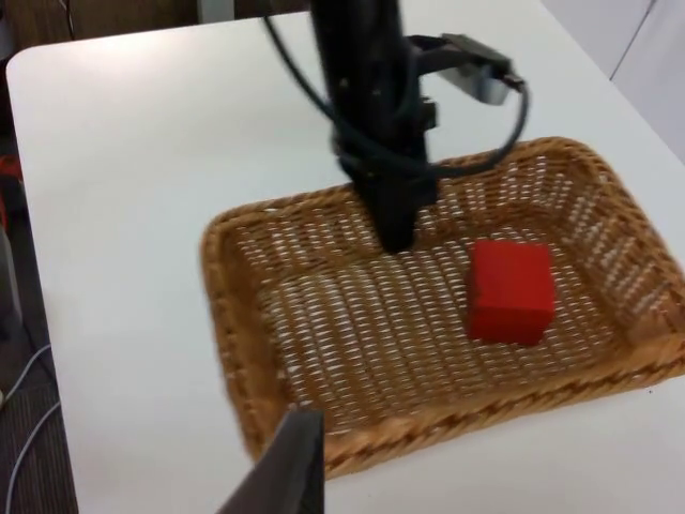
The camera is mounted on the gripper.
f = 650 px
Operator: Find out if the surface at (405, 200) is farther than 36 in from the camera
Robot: No.
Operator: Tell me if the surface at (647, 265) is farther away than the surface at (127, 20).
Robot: No.
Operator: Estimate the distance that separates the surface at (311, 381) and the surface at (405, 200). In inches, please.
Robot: 7.3 in.
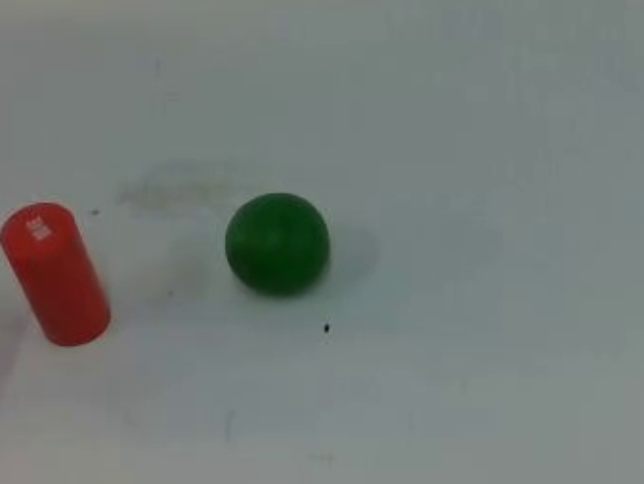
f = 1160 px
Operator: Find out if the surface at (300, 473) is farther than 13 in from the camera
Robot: Yes.
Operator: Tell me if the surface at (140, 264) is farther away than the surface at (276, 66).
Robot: No.
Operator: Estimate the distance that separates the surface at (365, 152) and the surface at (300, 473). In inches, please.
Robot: 7.0 in.
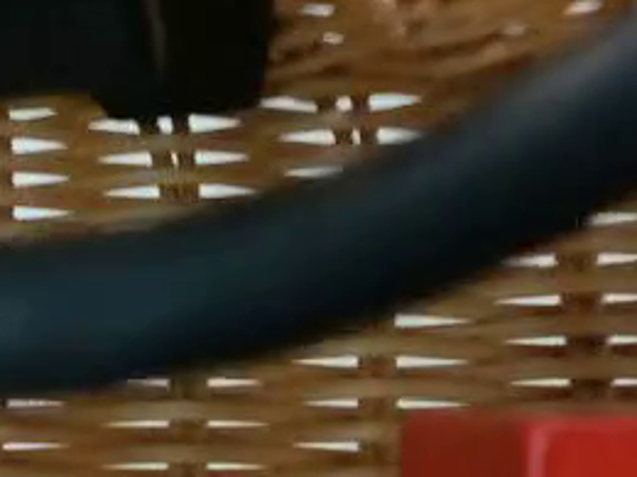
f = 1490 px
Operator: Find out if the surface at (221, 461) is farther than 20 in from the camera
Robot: No.
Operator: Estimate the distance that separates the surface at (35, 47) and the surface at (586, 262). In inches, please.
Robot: 4.9 in.
